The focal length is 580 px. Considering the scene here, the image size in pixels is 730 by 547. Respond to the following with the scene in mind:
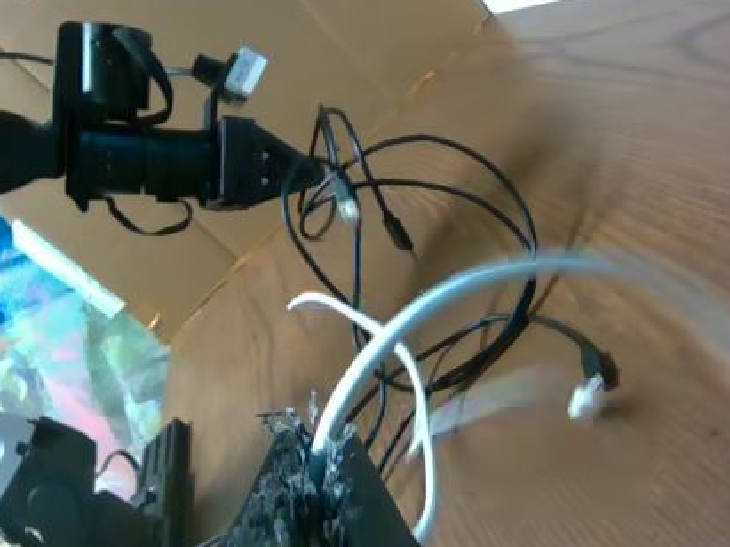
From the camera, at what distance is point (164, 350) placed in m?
1.045

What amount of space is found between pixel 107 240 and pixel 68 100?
604 millimetres

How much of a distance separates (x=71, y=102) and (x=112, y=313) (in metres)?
0.675

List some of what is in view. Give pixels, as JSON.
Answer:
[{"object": "white cable", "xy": [382, 352]}]

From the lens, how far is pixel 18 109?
0.855 meters

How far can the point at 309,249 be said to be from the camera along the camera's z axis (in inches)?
32.36

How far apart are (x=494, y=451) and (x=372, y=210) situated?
1.490ft

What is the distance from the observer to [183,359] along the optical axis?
894 millimetres

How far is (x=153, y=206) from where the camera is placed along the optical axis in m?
0.955

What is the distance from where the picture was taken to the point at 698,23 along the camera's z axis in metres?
0.522

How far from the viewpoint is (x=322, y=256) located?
76.7cm

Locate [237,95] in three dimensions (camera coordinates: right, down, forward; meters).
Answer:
(-0.106, -0.147, 0.465)

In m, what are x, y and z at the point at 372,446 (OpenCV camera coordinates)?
(0.004, 0.129, 0.433)

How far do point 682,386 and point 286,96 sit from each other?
0.794 metres

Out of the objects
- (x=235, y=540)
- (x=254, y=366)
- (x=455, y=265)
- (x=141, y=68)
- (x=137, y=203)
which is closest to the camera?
(x=235, y=540)

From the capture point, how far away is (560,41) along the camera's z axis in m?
0.706

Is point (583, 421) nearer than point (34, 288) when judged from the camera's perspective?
Yes

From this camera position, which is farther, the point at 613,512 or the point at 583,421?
the point at 583,421
